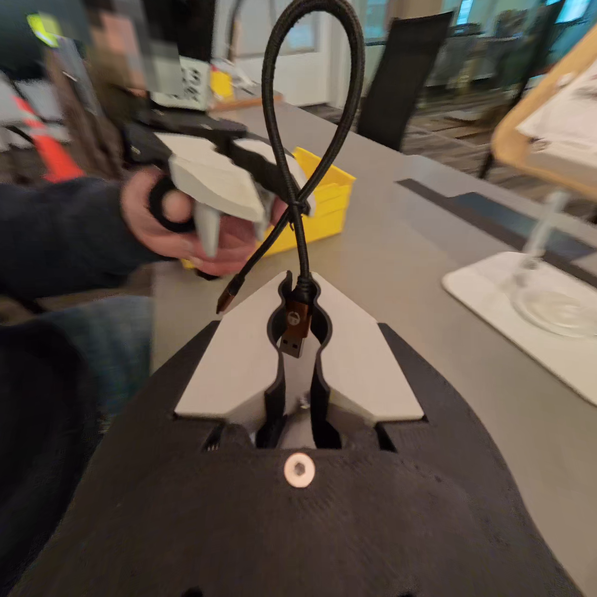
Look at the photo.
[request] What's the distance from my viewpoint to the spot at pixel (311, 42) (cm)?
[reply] The depth is 411 cm.
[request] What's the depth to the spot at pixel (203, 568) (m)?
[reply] The camera is 0.04 m from the spot at pixel (203, 568).
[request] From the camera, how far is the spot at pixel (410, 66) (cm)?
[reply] Estimated at 102 cm.
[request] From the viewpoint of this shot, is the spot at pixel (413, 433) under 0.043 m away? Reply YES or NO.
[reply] NO
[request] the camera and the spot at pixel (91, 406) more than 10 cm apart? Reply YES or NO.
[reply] YES
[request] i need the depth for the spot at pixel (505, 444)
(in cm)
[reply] Around 23 cm.
